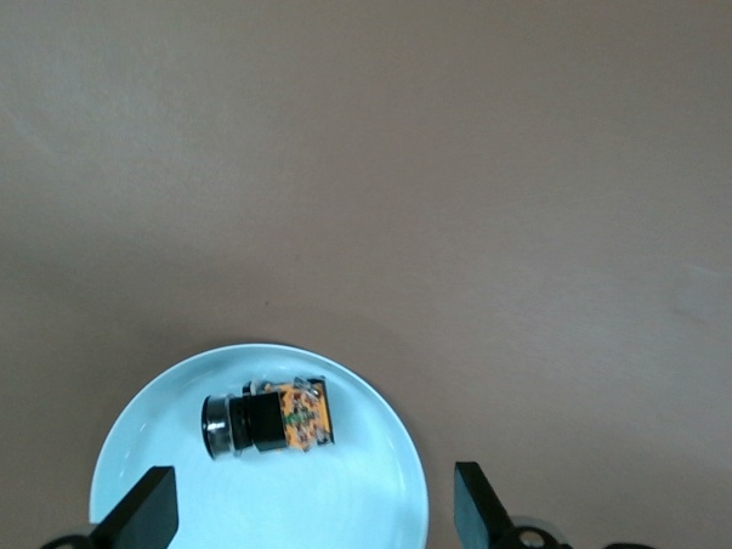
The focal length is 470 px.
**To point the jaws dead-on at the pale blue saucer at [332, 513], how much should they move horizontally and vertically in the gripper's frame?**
right: 1 mm and down: 71 mm

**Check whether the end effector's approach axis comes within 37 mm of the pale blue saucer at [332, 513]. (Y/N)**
N

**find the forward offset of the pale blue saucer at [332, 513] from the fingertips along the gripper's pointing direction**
approx. 99 mm

